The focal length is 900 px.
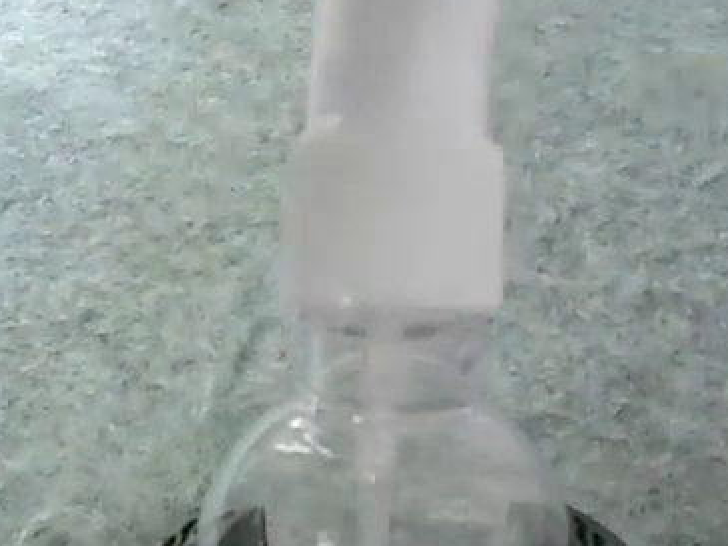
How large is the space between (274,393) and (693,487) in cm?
10.9

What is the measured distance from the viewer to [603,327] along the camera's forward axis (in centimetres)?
24.4

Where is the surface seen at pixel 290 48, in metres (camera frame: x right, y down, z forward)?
(-0.029, -0.088, 0.368)

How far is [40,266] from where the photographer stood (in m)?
0.29

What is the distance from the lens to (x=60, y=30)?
394mm

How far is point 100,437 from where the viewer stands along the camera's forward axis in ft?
0.77

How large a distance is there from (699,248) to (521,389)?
0.08 metres

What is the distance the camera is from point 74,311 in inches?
10.65

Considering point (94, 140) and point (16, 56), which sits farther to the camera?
point (16, 56)

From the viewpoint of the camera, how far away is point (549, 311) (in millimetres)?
250

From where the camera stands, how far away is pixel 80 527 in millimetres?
217

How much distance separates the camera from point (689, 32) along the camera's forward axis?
13.89 inches

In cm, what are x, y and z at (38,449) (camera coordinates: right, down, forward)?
(-8.3, 4.6, 23.5)

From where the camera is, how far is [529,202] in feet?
0.94

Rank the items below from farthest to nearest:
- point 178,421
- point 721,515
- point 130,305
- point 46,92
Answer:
point 46,92, point 130,305, point 178,421, point 721,515

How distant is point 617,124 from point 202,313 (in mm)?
157

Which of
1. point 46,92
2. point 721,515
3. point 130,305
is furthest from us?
point 46,92

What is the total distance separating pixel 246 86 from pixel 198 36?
0.05m

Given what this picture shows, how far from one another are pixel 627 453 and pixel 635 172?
0.11 meters

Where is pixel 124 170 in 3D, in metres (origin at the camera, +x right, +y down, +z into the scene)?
(-0.082, -0.035, 0.319)

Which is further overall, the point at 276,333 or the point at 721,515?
the point at 276,333

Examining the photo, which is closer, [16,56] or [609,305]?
[609,305]

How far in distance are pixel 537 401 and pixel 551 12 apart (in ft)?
0.66
